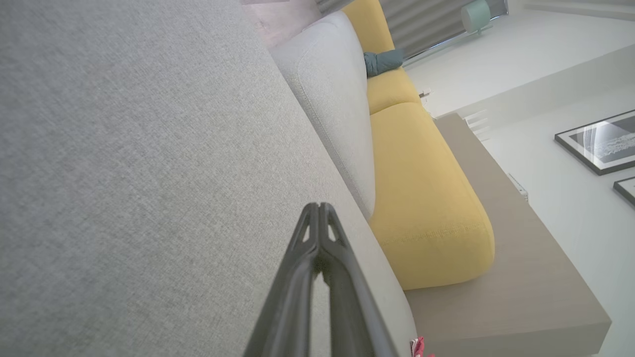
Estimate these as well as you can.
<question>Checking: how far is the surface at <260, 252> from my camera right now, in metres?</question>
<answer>0.207 m.</answer>
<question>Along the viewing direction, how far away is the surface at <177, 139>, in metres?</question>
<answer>0.168 m.</answer>
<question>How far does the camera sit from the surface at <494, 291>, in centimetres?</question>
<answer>80.9 cm.</answer>
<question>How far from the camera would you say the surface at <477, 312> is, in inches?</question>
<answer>31.1 in.</answer>
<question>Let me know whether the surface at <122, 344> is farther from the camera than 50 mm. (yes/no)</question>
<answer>Yes.</answer>
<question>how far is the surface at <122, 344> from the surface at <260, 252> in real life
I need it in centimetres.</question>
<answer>10.7 cm.</answer>
